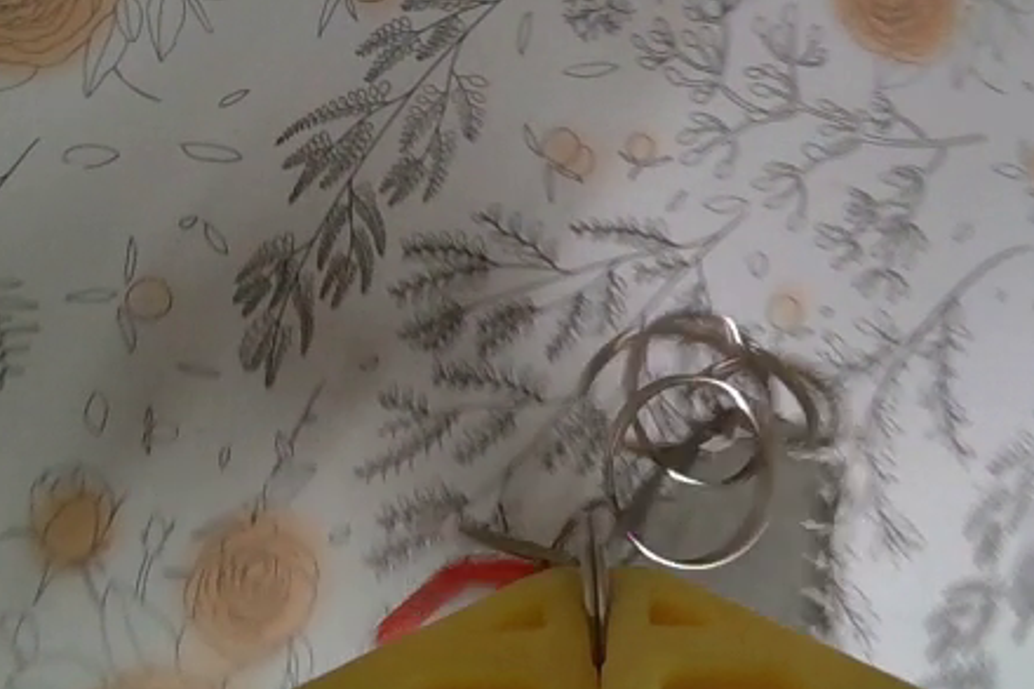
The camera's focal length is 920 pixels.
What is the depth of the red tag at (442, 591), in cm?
19.9
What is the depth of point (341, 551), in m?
0.20
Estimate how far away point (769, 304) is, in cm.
23.2
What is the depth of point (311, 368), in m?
0.20
